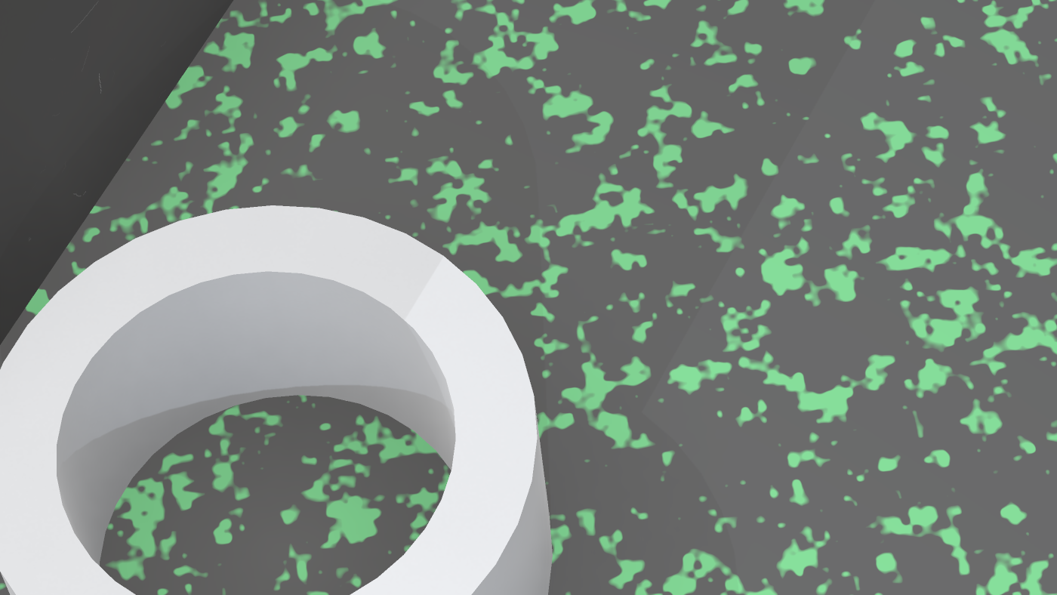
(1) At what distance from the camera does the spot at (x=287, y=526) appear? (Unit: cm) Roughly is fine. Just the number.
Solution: 70
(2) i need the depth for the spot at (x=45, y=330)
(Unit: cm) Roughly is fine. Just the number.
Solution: 68
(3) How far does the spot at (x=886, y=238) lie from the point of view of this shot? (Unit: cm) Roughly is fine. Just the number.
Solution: 73
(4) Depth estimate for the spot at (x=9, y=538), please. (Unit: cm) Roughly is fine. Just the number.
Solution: 65
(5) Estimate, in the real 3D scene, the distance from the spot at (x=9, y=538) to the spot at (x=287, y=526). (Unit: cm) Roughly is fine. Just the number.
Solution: 7
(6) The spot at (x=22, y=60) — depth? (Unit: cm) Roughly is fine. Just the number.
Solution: 69
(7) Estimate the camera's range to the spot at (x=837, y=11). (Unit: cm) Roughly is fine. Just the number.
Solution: 76
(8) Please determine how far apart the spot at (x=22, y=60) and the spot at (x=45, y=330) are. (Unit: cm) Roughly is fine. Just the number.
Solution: 6
